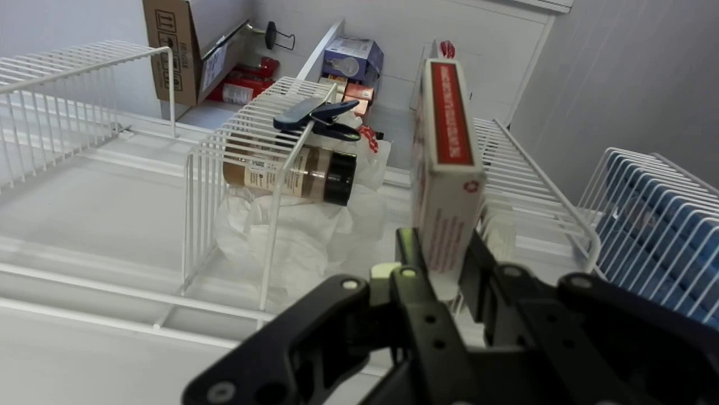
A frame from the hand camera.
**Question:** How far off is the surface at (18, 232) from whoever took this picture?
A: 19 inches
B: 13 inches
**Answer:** B

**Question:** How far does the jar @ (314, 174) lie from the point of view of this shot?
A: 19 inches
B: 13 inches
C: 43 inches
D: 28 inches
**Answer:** B

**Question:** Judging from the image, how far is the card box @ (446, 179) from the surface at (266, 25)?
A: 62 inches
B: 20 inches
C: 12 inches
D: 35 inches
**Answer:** A

